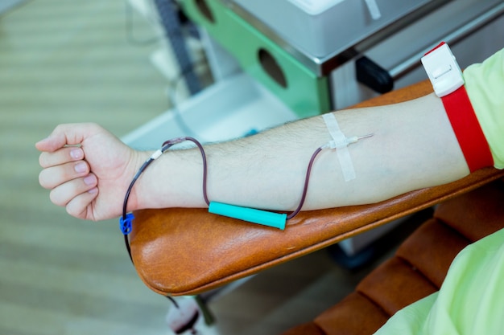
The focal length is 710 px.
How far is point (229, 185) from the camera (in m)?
0.696
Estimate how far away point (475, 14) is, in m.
0.832
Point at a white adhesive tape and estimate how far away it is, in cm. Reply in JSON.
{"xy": [340, 146], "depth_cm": 67.6}
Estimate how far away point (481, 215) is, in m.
0.744
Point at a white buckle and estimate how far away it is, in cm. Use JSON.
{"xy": [443, 70], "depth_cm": 65.6}
